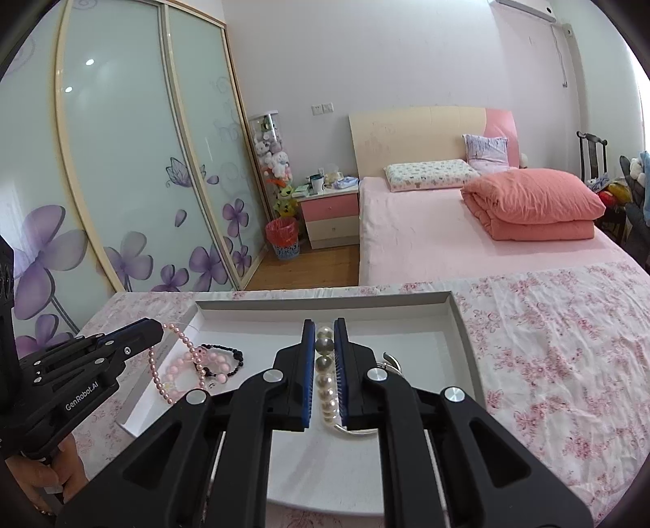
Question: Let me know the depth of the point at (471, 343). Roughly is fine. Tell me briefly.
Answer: The distance between the lens and the point at (471, 343) is 18 cm.

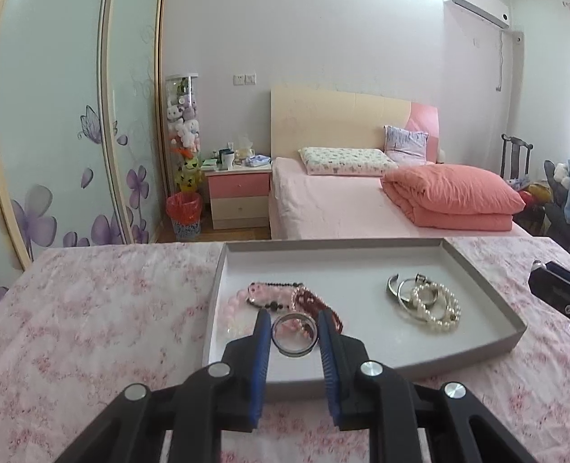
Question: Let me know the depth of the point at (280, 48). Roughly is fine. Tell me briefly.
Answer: The distance between the lens and the point at (280, 48) is 182 cm.

